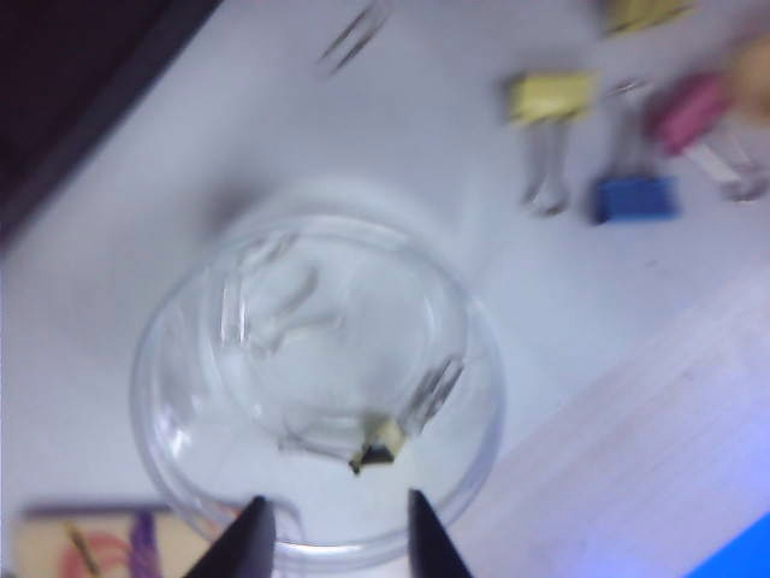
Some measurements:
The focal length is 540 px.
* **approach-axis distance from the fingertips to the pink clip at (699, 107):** 12.9 cm
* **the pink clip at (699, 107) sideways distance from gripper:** 11.1 cm to the right
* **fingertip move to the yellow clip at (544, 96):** 5.8 cm to the right, 4.7 cm up, 12.9 cm forward
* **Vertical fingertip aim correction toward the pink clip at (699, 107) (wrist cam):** up
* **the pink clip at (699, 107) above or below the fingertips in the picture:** above
